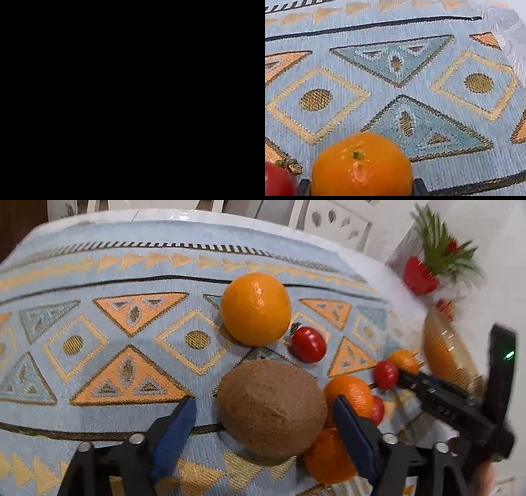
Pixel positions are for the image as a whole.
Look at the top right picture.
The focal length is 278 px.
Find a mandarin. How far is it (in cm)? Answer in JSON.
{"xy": [362, 183], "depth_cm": 10.0}
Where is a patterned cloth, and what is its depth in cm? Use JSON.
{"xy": [404, 91], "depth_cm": 16.1}
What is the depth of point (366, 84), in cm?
16.6
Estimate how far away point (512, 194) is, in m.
0.117
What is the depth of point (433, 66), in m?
0.170
